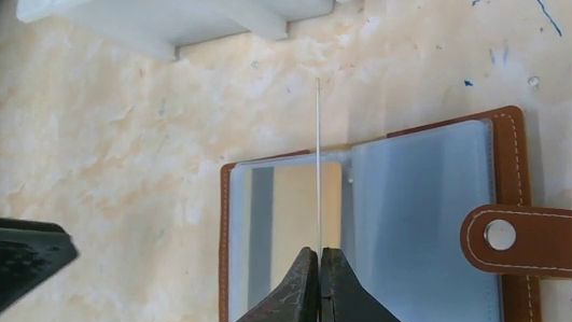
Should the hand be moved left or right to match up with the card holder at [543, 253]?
Right.

